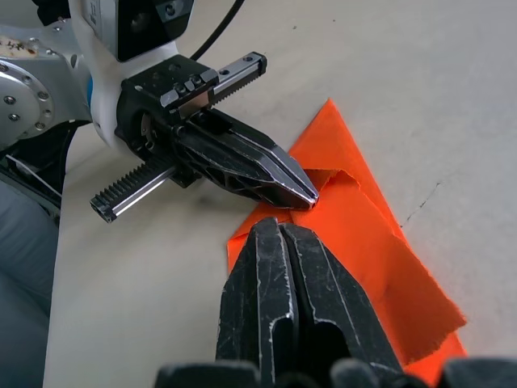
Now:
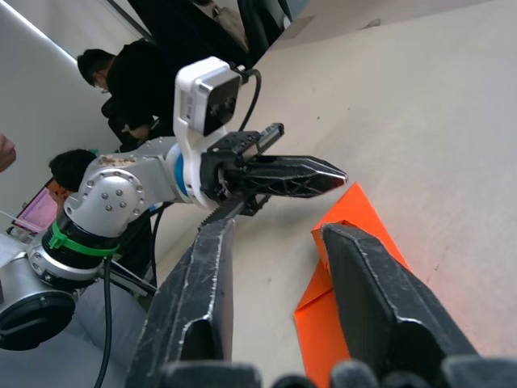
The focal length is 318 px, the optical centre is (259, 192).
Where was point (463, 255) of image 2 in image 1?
[459, 192]
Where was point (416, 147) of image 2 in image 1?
[412, 67]
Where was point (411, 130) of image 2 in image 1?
[407, 48]
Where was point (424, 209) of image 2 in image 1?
[414, 137]
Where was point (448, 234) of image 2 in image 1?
[442, 167]
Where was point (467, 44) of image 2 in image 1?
out of view
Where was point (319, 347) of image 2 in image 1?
hidden
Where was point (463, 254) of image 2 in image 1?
[459, 191]
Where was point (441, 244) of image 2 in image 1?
[431, 178]
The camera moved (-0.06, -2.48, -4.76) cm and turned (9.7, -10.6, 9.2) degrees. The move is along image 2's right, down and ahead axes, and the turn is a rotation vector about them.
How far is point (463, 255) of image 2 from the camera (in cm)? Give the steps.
In image 1: (459, 192)
Lens distortion: small
Without the rotation = (459, 192) rotated by (-9.7, 10.6, -9.2) degrees = (556, 208)
Shift in x = 556 - 463 = 93 px
Pixels from centre = 556 - 259 = 297 px
Depth = (focal length * move right - pixels from centre * move ahead) / shift = (318 * (-0.06) - 297 * (-4.76)) / 93 = (-19.08 - (-1413.72)) / 93 = 1394.64 / 93 = 15.0 cm
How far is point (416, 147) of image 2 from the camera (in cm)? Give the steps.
In image 1: (412, 67)
Lens distortion: small
Without the rotation = (412, 67) rotated by (-9.7, 10.6, -9.2) degrees = (460, 88)
Shift in y = 88 - 147 = -59 px
Pixels from centre = 88 - 192 = -104 px
Depth = (focal length * move down - pixels from centre * move ahead) / shift = (318 * (-2.48) - (-104) * (-4.76)) / (-59) = (-788.64 - 495.04) / (-59) = -1283.68 / (-59) = 21.8 cm
